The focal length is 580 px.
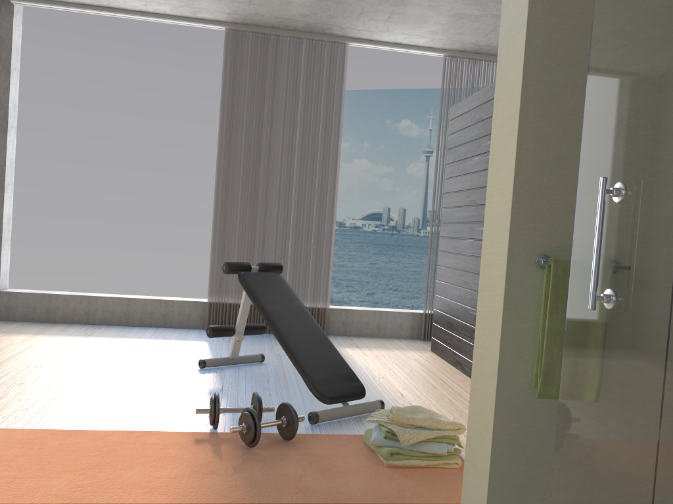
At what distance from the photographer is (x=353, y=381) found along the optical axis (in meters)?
3.28

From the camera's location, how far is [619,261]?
4.24 ft

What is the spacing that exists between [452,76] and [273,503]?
14.7 feet

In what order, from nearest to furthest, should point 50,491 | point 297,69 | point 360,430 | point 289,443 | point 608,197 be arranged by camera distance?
1. point 608,197
2. point 50,491
3. point 289,443
4. point 360,430
5. point 297,69

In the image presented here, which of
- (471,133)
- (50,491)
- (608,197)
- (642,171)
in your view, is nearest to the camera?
(642,171)

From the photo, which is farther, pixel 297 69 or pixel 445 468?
pixel 297 69

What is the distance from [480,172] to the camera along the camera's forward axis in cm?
430

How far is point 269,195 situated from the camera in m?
5.32

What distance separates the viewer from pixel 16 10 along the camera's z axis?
503 centimetres

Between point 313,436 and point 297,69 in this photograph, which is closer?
point 313,436

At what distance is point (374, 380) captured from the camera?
396cm

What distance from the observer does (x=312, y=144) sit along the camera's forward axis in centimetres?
535

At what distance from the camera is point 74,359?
396 cm

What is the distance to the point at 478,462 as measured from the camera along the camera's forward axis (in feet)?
6.22

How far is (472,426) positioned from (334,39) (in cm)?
421

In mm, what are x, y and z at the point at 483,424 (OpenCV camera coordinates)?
(473, 558, 1877)

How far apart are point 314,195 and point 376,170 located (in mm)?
30792

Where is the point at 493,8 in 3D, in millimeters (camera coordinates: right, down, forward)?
(1186, -1847, 4410)

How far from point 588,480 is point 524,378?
0.48 metres

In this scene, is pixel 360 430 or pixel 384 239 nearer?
pixel 360 430

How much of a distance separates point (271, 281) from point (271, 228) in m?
1.57

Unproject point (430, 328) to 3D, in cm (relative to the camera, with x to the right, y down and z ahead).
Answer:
(90, 74, 561)

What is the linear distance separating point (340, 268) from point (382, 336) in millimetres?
31052
